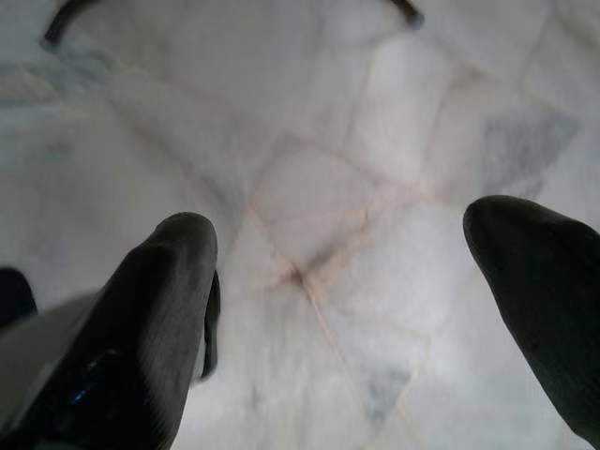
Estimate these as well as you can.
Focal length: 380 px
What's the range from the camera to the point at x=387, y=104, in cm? 64.9 cm, roughly.
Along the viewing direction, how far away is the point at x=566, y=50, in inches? About 28.8 in.
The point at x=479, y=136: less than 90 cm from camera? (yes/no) yes
